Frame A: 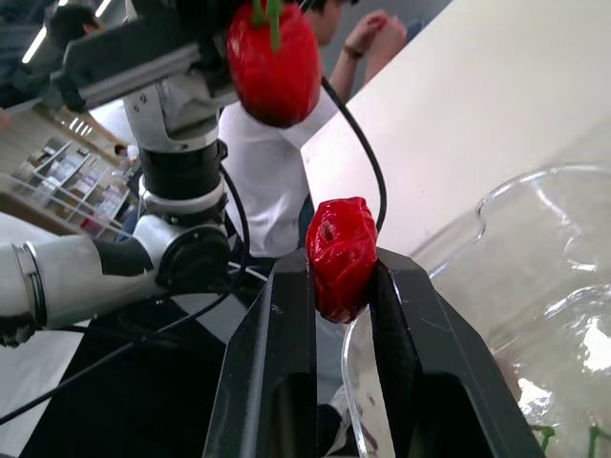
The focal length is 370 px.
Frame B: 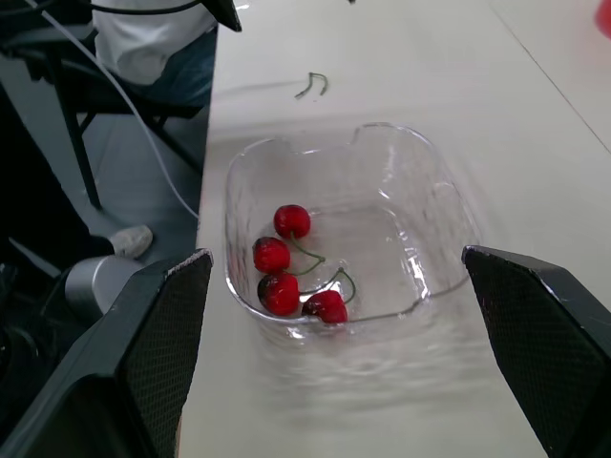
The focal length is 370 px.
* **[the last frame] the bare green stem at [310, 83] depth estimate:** 45.0 cm.
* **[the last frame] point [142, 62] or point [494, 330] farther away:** Point [142, 62].
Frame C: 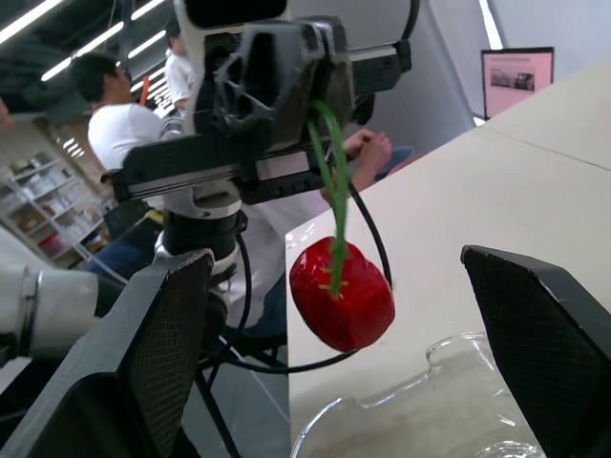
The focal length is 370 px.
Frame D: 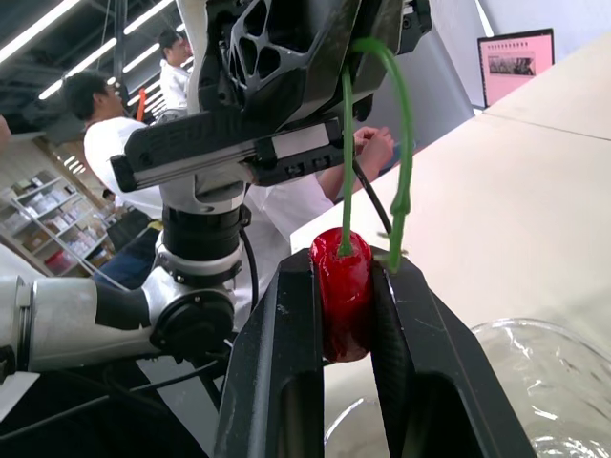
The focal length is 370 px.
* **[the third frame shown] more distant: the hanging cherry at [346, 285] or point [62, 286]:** Point [62, 286].
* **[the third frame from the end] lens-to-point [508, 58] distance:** 45.0 cm.
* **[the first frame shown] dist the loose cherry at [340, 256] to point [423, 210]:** 26.4 cm.
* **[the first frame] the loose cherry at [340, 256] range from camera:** 8.3 cm.
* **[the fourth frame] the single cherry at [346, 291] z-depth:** 7.6 cm.
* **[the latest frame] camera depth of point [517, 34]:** 84.6 cm.
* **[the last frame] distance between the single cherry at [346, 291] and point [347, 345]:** 1.3 cm.
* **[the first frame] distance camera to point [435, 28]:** 55.5 cm.
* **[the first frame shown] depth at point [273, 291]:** 7.2 cm.
